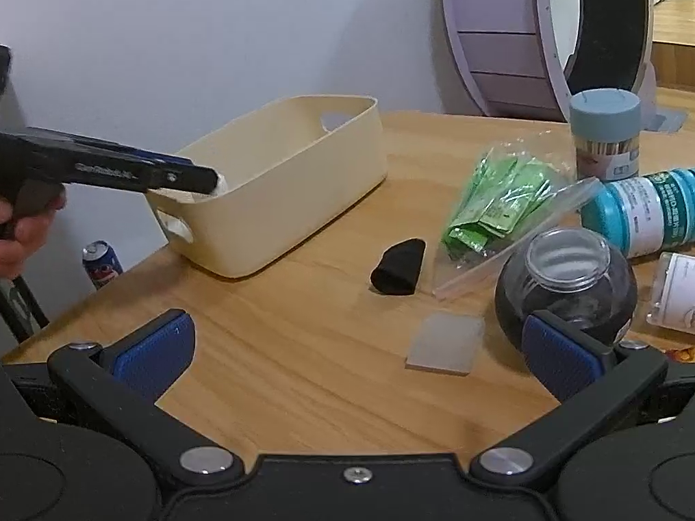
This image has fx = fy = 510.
Between the blue lid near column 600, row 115 and the beige container near column 292, row 165, the bigger one in real life is the beige container.
Taking the beige container near column 292, row 165 as reference, the teal-lidded jar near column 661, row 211 appears on the right side in the photo.
In this photo, the way the beige container near column 292, row 165 must go, left or right, to reach the blue lid is right.
Considering only the image's vertical axis, the way the teal-lidded jar lies from the blue lid is down.
